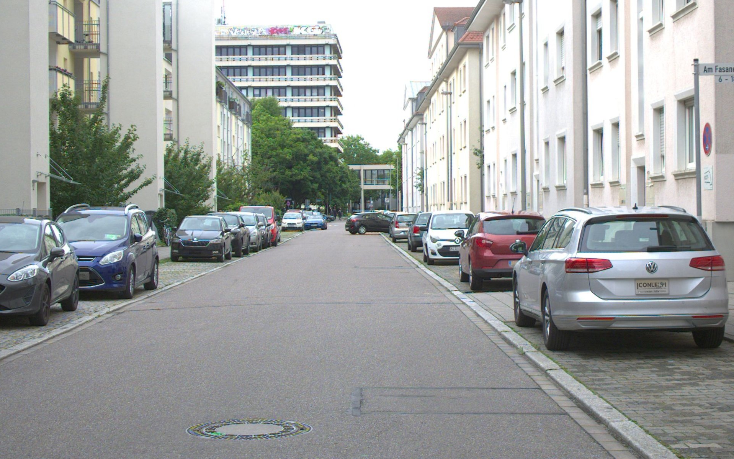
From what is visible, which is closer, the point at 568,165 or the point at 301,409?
the point at 301,409

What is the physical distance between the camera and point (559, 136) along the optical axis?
40.3m

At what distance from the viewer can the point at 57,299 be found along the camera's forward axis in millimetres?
18195

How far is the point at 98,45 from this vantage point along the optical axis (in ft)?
199

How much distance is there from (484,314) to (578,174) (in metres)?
19.1

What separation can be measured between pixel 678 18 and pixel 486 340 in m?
13.6

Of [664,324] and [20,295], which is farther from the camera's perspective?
[20,295]

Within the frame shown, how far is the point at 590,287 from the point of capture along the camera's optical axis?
12591 millimetres

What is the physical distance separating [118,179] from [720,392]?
130ft

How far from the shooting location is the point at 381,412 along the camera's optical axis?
377 inches

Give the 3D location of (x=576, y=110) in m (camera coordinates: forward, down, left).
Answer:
(36.92, -3.33, -5.90)

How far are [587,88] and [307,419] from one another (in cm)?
2749

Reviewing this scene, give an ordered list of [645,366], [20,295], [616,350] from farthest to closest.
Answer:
[20,295] → [616,350] → [645,366]

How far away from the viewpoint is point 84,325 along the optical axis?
692 inches

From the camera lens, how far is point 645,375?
11.5 meters

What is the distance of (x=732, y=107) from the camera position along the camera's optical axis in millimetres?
22829

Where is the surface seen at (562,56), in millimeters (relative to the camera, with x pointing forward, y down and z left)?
(39607, -5193, -5900)

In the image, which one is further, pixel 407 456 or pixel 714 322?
pixel 714 322

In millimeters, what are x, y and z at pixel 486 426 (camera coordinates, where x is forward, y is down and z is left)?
(9005, 1342, -817)

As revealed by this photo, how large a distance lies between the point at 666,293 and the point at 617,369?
1020 millimetres

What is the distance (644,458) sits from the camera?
7.97 metres

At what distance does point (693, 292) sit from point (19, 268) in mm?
9015

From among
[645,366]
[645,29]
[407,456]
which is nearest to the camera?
[407,456]
